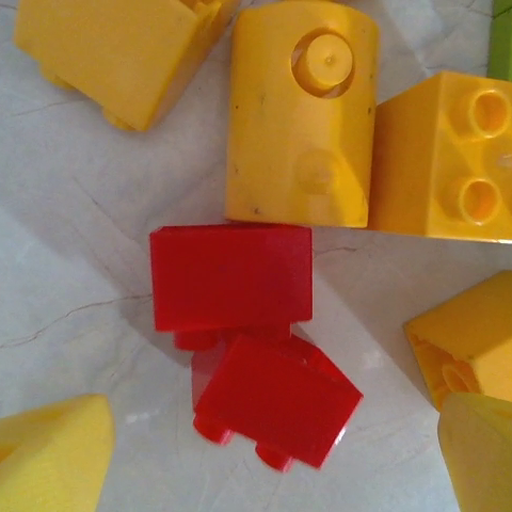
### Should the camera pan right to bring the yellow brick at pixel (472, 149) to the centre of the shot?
Yes.

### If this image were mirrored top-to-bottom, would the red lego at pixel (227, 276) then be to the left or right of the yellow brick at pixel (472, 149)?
Left.

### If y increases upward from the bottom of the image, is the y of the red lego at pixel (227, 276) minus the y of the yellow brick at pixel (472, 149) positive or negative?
Negative.

